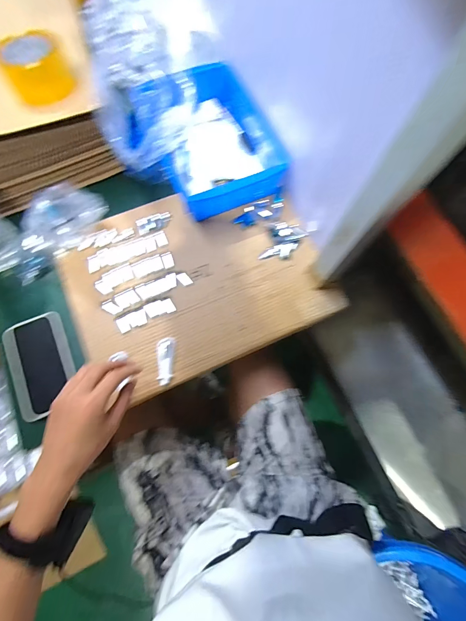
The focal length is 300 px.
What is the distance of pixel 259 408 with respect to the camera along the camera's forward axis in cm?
62.2

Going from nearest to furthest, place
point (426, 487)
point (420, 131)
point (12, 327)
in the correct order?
point (420, 131)
point (12, 327)
point (426, 487)

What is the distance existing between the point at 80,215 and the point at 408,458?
99.5cm

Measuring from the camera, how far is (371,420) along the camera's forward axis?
0.874 m

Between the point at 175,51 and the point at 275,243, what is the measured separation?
19.02 inches

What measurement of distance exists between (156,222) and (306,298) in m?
0.325

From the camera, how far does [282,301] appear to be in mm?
565

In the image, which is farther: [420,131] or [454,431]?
[454,431]

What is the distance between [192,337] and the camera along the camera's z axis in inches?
21.43

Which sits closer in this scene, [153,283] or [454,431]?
[153,283]

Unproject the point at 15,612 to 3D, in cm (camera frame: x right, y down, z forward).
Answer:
(-21.6, 30.1, 30.3)

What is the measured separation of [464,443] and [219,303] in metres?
0.745

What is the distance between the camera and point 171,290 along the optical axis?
563 millimetres

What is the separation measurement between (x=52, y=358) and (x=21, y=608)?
0.309 m

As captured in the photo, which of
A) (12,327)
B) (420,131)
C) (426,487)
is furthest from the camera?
(426,487)

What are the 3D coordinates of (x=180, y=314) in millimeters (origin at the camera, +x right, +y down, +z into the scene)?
(-96, 8, 554)

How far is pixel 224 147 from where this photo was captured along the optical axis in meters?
0.665

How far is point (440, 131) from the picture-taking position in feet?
0.801

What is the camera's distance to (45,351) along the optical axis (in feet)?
1.675

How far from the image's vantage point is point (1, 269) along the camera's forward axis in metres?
0.561

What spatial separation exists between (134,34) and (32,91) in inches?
11.02

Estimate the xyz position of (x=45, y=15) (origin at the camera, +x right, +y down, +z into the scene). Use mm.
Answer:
(-380, -599, 616)
